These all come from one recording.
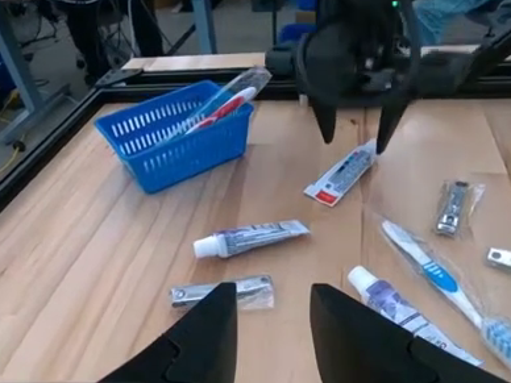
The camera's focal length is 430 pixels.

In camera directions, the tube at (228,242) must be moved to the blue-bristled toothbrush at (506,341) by 7.2 inches to the right, 2.5 inches down and 3.6 inches back.
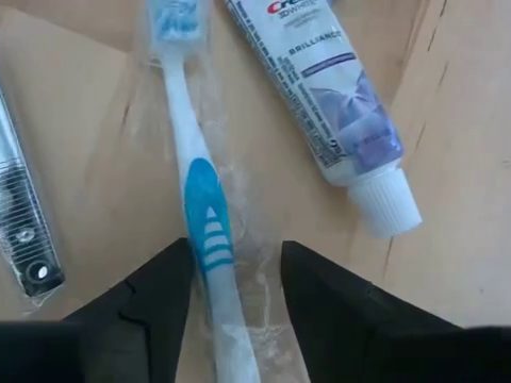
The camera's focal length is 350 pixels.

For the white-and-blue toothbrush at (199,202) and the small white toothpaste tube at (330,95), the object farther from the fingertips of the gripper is the small white toothpaste tube.
